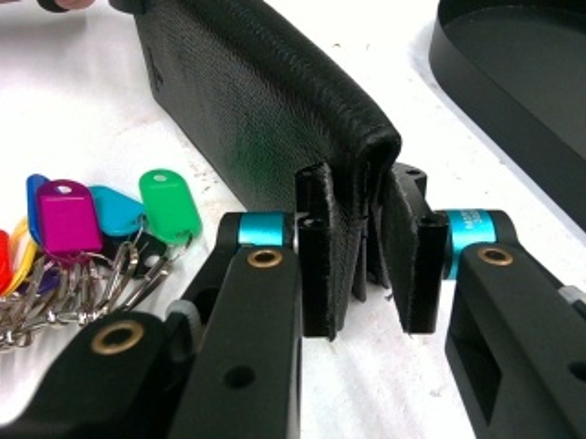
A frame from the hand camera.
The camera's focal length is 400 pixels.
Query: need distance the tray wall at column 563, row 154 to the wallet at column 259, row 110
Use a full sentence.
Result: The tray wall at column 563, row 154 and the wallet at column 259, row 110 sit about 13.7cm from each other.
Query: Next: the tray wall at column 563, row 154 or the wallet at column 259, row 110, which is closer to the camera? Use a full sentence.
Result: Of the tray wall at column 563, row 154 and the wallet at column 259, row 110, the lower depth value goes to the wallet.
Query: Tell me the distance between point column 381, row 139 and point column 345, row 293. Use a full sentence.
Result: distance from point column 381, row 139 to point column 345, row 293 is roughly 5.3cm
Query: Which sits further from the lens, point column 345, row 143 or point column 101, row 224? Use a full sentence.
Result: Seen from the camera, of point column 101, row 224 and point column 345, row 143 the further one is point column 101, row 224.
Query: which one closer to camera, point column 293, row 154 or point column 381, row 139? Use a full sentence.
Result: Between point column 293, row 154 and point column 381, row 139, the lens is nearest to point column 381, row 139.
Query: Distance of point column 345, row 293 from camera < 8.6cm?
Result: No.
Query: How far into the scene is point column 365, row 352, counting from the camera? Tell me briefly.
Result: Point column 365, row 352 sits 15.1cm from the camera.
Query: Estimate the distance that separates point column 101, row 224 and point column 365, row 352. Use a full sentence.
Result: The estimated distance from point column 365, row 352 to point column 101, row 224 is 12.7cm.
